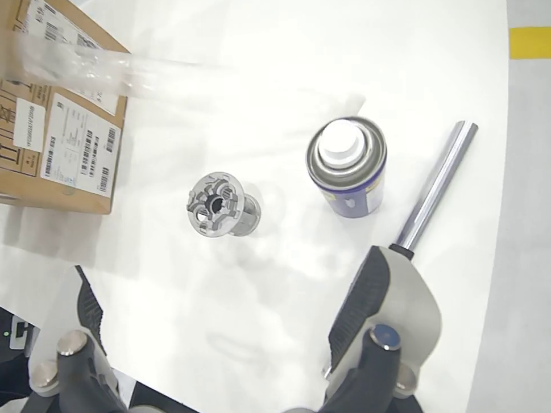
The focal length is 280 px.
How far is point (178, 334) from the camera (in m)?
0.319
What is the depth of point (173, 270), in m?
0.330
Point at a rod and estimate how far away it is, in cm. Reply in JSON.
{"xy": [438, 180], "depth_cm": 20.6}
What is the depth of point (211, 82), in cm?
32.5
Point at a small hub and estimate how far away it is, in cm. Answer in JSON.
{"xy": [220, 205], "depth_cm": 24.0}
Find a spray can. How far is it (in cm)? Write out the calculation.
Position in the image: (349, 175)
Edges: (306, 167), (384, 167)
Apparent span = 384 - 306 = 78 px
Real span ≈ 4.3 cm
Distance from the camera = focal length * real span / apparent span = 280 * 4.3 / 78 = 15.4 cm
